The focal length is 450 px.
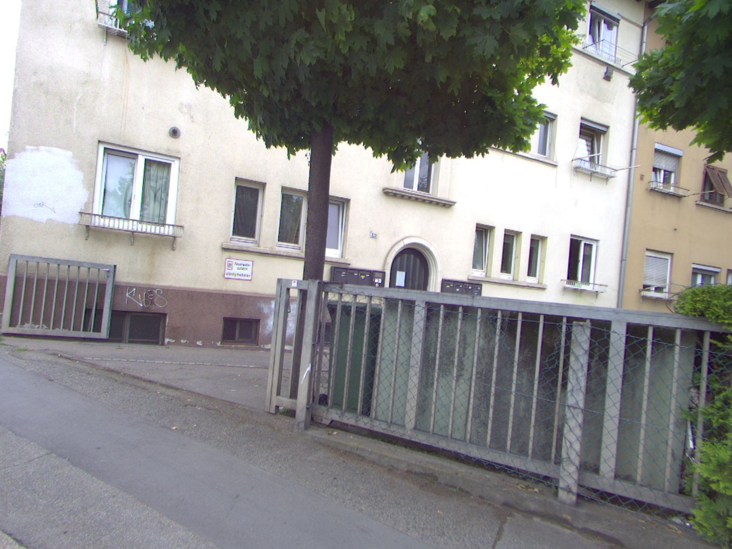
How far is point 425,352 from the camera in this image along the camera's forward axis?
11.5 ft

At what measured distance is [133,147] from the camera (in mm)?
7079

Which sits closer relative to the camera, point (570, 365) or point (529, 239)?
point (570, 365)

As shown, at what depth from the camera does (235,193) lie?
7990 mm

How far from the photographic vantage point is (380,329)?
155 inches

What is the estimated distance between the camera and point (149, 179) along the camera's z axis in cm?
734

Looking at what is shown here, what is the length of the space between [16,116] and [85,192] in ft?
4.31

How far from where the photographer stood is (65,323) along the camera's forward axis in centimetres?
657

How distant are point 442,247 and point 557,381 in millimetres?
6975

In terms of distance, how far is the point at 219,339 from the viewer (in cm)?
770

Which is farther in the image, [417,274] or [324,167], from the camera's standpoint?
[417,274]

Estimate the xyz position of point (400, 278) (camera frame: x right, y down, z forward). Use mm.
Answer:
(724, 96, 9696)

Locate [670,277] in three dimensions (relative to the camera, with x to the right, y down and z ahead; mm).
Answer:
(8927, 92, 13795)

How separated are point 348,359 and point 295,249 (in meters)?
2.27

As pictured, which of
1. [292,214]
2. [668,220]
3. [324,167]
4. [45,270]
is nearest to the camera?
[324,167]

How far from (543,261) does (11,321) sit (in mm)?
10961

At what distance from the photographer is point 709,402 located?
3.31 m

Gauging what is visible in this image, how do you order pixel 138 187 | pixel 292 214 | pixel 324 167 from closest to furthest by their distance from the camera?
pixel 324 167, pixel 138 187, pixel 292 214

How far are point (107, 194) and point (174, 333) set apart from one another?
2397 millimetres

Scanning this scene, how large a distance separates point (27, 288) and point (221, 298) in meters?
2.80

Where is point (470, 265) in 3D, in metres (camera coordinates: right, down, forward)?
(2.35, -0.20, 10.33)

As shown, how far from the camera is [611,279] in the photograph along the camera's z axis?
1265 centimetres

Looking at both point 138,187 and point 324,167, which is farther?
point 138,187
